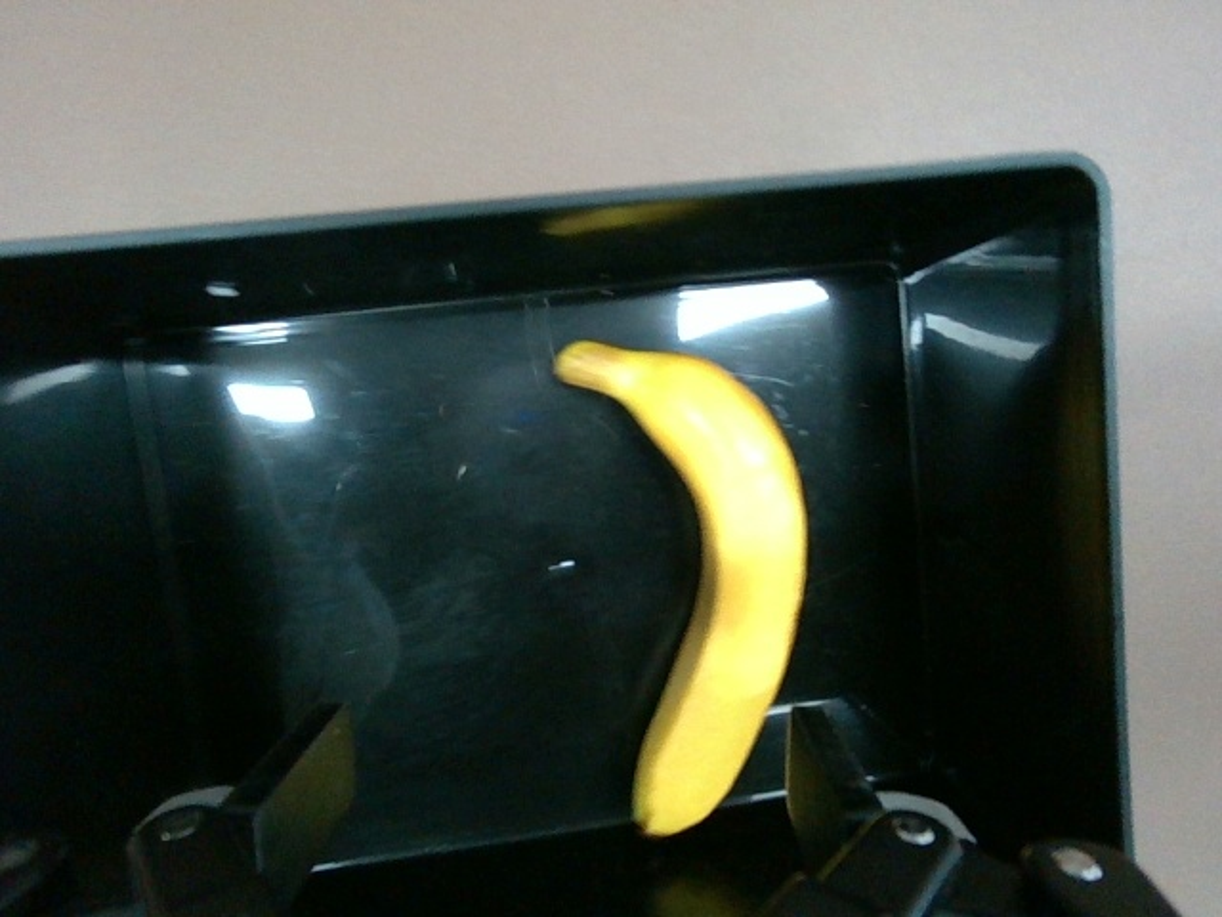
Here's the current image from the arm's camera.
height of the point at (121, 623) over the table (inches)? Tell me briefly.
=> Relative to the table, the height of the point at (121, 623) is 1.4 inches.
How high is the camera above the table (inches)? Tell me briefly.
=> The lens's height over the table is 11.5 inches.
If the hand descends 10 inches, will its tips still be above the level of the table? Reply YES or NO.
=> NO
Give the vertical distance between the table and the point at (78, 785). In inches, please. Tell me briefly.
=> The point at (78, 785) is 2.7 inches above the table.
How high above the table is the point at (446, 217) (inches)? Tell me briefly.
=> The point at (446, 217) is 4.0 inches above the table.
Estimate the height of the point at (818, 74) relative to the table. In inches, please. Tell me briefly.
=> Relative to the table, the height of the point at (818, 74) is 0.0 inches.
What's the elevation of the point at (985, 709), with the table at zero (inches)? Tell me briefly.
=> Relative to the table, the height of the point at (985, 709) is 1.5 inches.
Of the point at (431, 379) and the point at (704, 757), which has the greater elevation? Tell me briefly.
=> The one that's higher is the point at (704, 757).
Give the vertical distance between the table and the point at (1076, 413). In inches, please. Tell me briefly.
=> Measured up from the table, the point at (1076, 413) is at 3.5 inches.
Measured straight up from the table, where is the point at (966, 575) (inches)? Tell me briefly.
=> The point at (966, 575) is 1.2 inches above the table.
